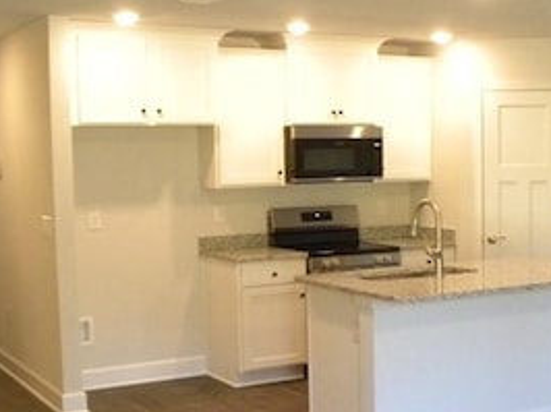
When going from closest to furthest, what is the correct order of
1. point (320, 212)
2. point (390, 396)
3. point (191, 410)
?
1. point (390, 396)
2. point (191, 410)
3. point (320, 212)

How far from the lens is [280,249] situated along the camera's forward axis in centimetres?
722

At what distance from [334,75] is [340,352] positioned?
105 inches

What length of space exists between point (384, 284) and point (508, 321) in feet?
2.46

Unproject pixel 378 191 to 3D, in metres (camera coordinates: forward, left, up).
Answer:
(7.96, -0.82, 0.12)

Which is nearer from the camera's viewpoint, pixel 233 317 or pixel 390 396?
pixel 390 396

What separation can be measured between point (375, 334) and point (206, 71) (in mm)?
2651

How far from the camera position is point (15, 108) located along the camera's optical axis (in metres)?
6.98

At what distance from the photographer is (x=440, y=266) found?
5253 millimetres

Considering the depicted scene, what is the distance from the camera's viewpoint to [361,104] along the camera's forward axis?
7.36m

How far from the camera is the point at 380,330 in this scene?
487 cm

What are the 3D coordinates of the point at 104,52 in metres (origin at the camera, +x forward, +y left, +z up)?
(6.47, 1.04, 0.94)

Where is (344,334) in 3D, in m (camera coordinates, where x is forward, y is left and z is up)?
(5.16, -0.36, -0.67)

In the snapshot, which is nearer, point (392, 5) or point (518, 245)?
point (392, 5)

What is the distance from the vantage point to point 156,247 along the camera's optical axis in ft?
23.5

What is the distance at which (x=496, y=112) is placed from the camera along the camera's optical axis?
7.22 meters

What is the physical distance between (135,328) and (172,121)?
58.1 inches

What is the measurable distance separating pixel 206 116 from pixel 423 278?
2.24 m

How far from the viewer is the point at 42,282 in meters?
6.59

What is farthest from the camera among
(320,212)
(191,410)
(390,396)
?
(320,212)

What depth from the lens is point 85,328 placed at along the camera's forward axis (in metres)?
6.98

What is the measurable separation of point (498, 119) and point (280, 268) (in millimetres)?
1943

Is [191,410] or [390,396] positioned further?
[191,410]
